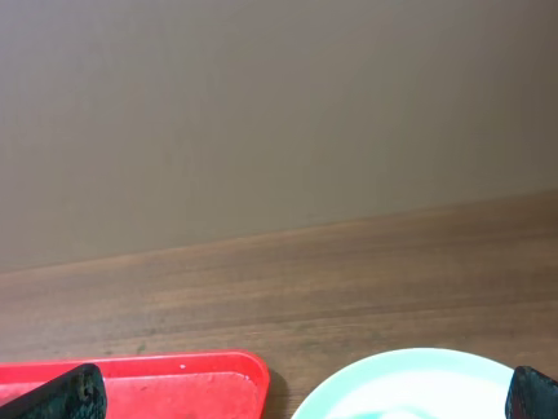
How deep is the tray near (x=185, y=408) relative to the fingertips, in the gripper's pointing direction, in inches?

Approximately 7.3 in

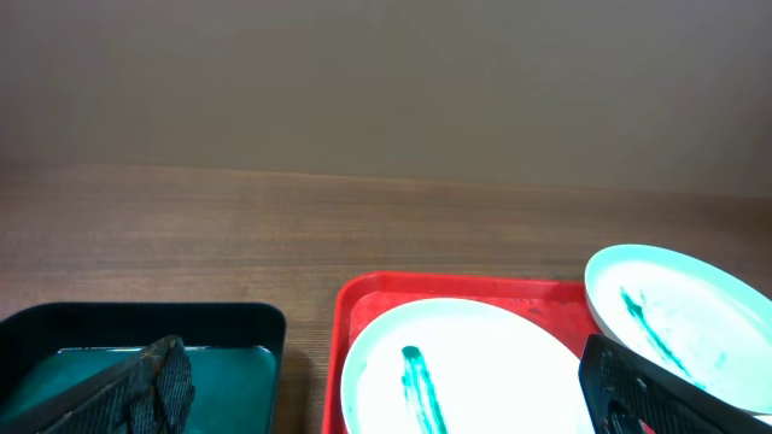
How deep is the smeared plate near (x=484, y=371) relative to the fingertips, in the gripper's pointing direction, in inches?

Approximately 6.0 in

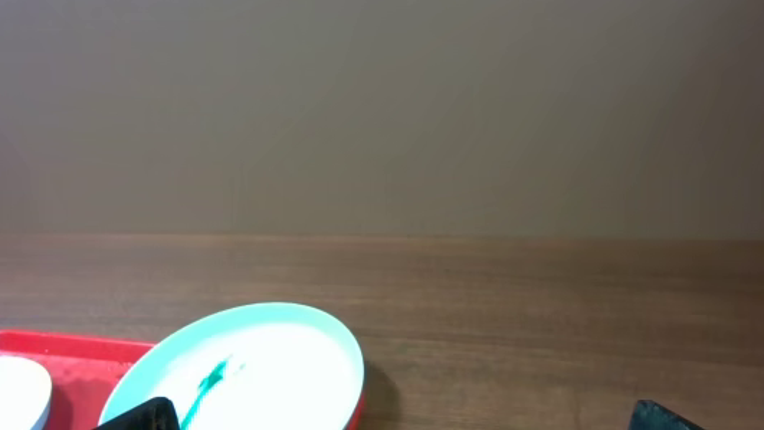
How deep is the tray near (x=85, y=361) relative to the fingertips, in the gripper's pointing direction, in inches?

Approximately 10.4 in

